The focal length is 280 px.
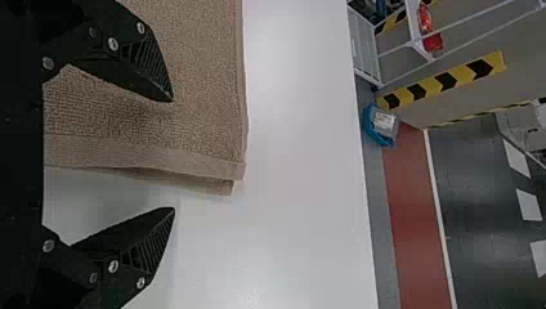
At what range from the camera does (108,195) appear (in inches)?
7.26

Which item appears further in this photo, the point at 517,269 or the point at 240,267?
the point at 517,269

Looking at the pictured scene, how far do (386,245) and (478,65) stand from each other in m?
1.27

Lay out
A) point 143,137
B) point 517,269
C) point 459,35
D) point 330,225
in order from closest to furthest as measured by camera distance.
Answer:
point 143,137 → point 330,225 → point 459,35 → point 517,269

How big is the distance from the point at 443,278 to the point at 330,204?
2.64 m

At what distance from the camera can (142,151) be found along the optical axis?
0.19 metres

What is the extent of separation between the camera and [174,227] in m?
0.21

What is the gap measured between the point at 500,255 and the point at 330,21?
14.646 feet

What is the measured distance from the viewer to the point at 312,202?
30.7 cm

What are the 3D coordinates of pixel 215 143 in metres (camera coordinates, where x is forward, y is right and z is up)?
(0.231, -0.051, 0.008)

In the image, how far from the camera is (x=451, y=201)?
285.5 centimetres

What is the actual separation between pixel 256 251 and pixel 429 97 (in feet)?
7.10

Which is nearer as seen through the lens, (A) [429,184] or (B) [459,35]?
(B) [459,35]

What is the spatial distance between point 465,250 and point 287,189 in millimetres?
3313

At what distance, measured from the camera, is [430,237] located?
2.36 m

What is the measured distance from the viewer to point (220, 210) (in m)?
0.23

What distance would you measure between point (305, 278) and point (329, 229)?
0.201ft

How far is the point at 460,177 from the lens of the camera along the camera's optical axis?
319.6 cm

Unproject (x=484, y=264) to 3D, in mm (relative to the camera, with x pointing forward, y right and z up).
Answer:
(3092, 2318, -1243)

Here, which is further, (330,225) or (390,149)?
(390,149)

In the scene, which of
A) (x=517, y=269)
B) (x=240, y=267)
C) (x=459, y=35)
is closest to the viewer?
(x=240, y=267)

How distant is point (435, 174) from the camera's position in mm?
2738

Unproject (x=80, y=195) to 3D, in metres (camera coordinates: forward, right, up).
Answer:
(0.175, -0.124, -0.026)
